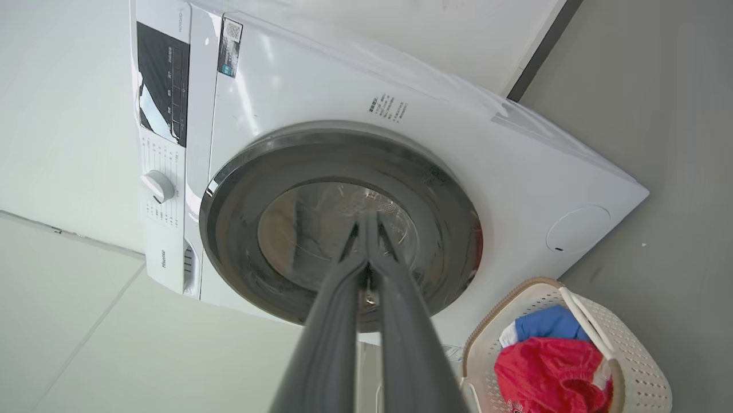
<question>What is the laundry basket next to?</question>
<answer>The laundry basket is next to the white washing machine.</answer>
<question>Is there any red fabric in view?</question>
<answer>Yes, there is.</answer>
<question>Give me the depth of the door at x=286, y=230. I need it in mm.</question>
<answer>About 542 millimetres.</answer>
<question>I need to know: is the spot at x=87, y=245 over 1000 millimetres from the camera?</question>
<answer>Yep.</answer>
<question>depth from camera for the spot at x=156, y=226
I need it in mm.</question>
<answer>About 539 millimetres.</answer>
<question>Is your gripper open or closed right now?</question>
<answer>Your gripper looks closed, with its finger tips together.</answer>
